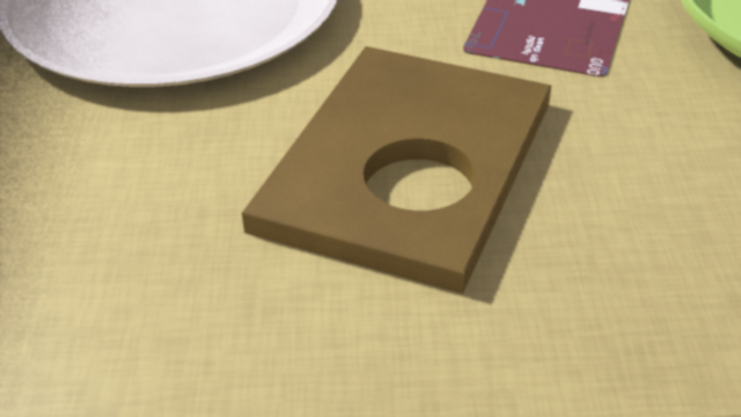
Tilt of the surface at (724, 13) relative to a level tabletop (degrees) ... 0°
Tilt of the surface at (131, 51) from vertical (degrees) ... 90°
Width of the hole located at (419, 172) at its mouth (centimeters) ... 3.5 centimeters
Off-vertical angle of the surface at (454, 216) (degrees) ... 90°
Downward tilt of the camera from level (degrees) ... 42°
